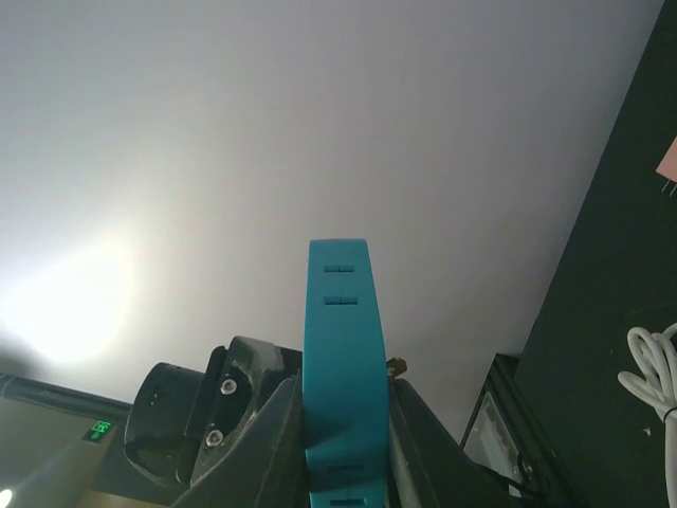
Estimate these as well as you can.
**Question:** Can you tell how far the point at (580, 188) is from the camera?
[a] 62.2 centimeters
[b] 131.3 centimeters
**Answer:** a

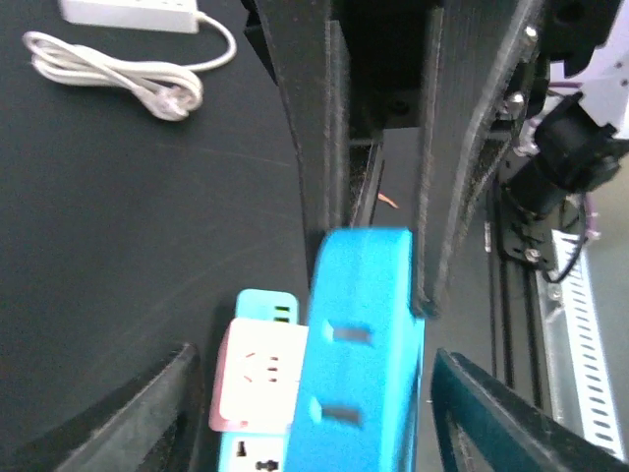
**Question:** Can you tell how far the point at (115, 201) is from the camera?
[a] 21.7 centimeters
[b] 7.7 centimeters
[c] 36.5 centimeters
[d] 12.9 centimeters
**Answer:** c

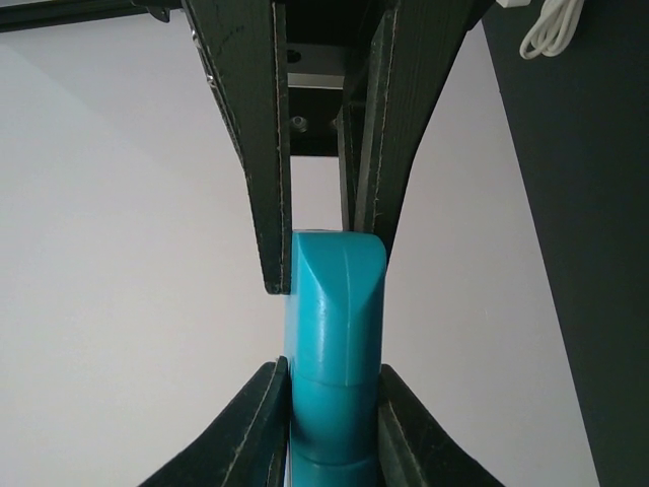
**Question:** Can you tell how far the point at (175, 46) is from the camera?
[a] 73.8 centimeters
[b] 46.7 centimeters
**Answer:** a

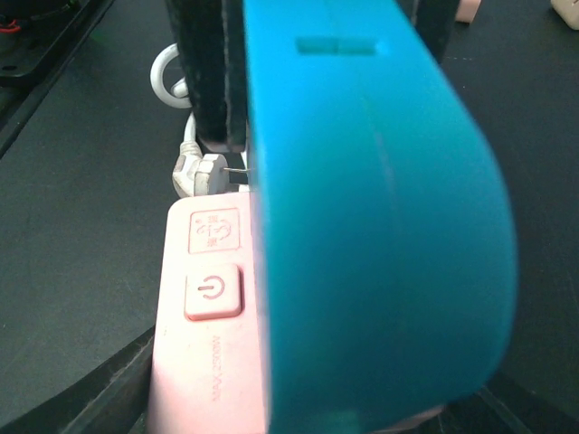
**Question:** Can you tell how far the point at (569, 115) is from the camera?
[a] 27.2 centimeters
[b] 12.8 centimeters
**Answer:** a

